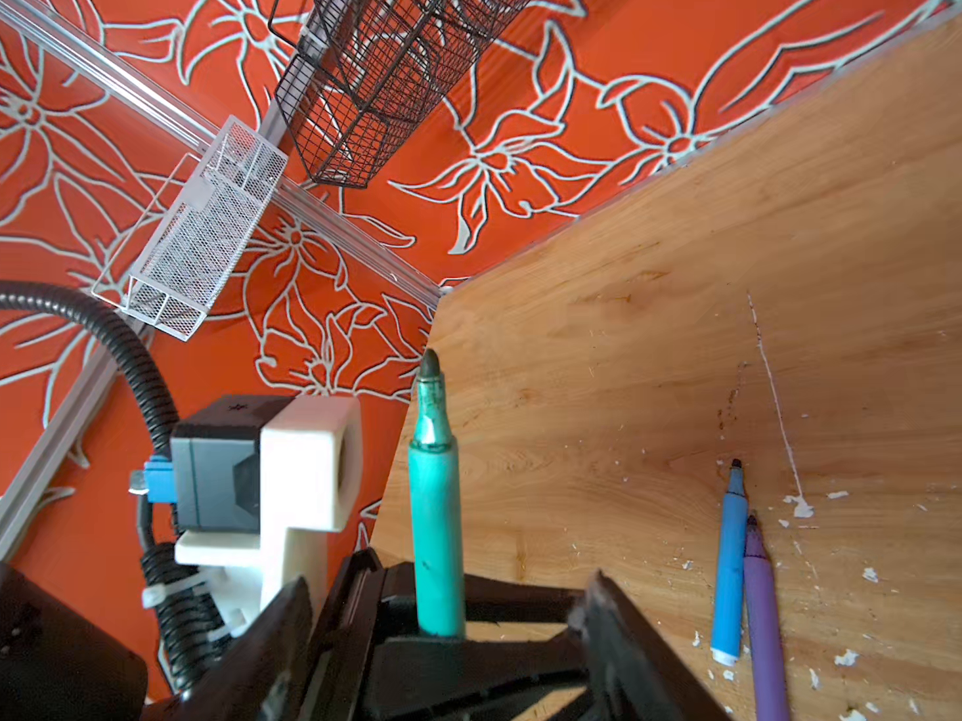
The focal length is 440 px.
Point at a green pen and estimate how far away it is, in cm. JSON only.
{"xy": [447, 586], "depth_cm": 13.2}
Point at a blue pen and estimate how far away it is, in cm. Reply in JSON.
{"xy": [727, 609], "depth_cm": 28.2}
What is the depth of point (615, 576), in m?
0.360
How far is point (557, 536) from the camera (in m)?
0.419
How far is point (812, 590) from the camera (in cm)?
26.3
